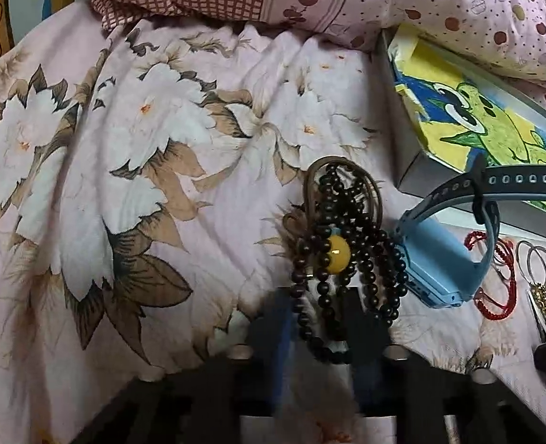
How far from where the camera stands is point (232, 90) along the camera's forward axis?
7.93 inches

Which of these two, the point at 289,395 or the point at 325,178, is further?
the point at 325,178

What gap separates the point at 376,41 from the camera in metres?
0.28

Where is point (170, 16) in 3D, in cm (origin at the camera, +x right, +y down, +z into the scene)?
(-12.9, -23.4, 26.4)

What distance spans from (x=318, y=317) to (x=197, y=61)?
0.729 ft

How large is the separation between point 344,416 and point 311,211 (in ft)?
0.30

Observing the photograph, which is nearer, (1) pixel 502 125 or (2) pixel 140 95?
(2) pixel 140 95

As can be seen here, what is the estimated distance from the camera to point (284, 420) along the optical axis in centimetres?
9.2

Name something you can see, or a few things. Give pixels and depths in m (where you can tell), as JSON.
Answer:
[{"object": "blue watch", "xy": [442, 253], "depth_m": 0.130}, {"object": "dark bead bracelet", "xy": [347, 263]}]

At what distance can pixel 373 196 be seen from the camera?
16.3 cm

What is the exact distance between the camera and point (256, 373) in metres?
0.07

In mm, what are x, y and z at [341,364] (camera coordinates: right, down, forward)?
(27, 59, 109)

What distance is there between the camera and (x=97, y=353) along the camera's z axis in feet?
0.27

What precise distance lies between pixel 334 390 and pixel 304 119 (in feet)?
0.54

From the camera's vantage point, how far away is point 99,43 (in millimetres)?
207

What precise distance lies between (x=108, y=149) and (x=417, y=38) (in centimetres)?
33.2

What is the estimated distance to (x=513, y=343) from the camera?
117mm

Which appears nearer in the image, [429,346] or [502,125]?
[429,346]
